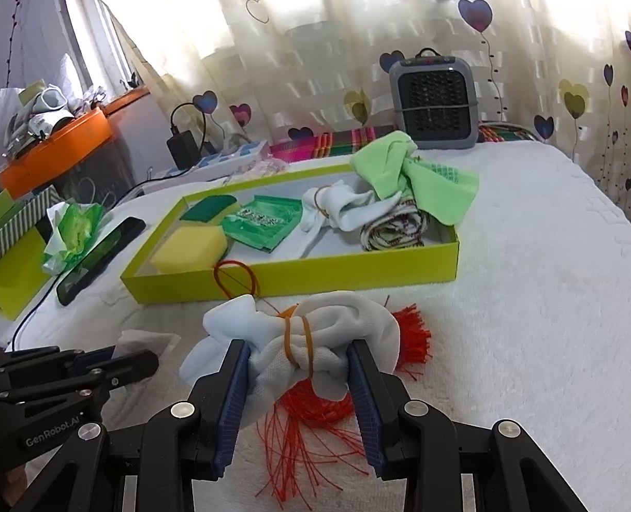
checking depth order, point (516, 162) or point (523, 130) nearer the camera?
It's point (516, 162).
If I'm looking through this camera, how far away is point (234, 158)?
I'd say 50.9 centimetres.
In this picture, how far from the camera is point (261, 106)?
I'd estimate 53.9 centimetres.
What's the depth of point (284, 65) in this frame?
It's roughly 47.6 centimetres from the lens.
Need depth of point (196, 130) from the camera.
Approximately 54.5 centimetres.
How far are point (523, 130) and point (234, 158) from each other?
It's about 51.5 centimetres.
